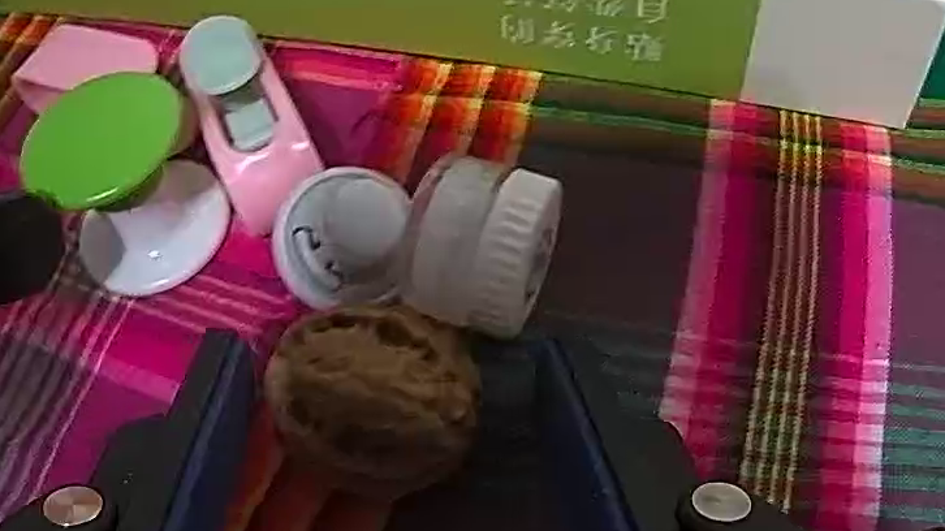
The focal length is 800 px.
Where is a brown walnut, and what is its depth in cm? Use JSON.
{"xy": [371, 413], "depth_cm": 10.4}
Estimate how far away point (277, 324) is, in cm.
14.0
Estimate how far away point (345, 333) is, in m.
0.110
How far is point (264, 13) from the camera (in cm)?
18.2
